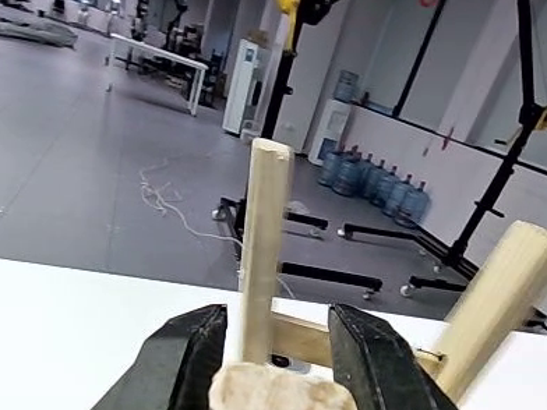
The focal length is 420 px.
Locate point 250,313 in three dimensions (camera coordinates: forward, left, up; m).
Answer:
(0.139, 0.008, -0.036)

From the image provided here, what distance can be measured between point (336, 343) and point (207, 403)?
0.108 ft

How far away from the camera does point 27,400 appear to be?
29.4cm

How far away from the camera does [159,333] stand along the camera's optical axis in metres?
0.076

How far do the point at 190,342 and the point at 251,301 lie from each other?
0.219ft

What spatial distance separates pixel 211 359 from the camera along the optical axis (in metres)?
0.076

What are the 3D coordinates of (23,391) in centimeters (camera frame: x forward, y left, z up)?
(30.1, 18.5, -13.7)

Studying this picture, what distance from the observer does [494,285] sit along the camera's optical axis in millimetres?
153

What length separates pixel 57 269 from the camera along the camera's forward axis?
463 mm

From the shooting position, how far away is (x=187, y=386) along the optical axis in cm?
6.4

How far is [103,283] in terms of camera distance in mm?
461

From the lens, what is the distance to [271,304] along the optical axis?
0.140 metres

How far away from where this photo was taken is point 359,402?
6.7 cm

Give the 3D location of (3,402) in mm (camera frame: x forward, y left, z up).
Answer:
(287, 191, -139)

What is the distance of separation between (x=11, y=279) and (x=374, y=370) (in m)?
0.453
